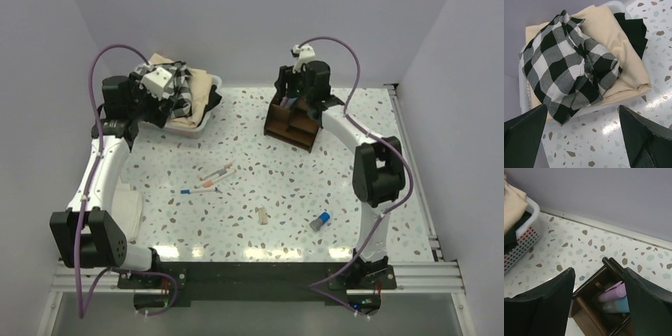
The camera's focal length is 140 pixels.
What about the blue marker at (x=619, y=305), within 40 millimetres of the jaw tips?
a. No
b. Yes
a

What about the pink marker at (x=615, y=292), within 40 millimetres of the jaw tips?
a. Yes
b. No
b

